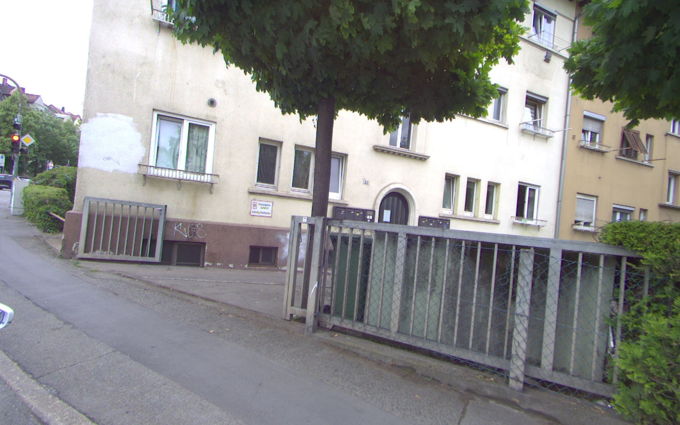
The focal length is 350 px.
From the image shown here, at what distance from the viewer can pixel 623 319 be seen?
2618 mm

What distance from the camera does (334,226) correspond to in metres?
3.81

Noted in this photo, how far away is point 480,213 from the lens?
10.9 m

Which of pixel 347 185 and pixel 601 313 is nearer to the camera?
pixel 601 313

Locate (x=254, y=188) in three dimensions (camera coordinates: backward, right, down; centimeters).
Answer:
(-790, -198, -72)

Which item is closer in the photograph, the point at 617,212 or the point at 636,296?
the point at 636,296

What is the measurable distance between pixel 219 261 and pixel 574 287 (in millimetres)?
6527

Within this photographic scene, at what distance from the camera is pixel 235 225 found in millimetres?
7715

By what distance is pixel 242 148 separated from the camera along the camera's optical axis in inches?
307

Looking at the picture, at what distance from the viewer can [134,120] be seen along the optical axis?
6894 millimetres

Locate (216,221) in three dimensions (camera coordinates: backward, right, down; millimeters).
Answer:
(-7603, -2715, -8)

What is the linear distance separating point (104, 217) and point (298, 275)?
13.2 feet

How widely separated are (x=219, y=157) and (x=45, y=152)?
2573 inches

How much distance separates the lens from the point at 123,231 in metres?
6.77

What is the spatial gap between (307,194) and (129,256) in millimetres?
3987

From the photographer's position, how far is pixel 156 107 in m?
7.03

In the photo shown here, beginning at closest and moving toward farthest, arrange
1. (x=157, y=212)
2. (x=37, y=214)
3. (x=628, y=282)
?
(x=628, y=282) → (x=157, y=212) → (x=37, y=214)

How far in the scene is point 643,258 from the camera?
2.54 m

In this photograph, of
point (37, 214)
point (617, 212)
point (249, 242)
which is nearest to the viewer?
point (249, 242)

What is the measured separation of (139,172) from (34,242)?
2795mm

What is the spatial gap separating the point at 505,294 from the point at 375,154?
656cm

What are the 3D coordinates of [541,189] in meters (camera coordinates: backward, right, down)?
(-12.05, 6.90, -1.07)

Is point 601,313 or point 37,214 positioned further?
point 37,214
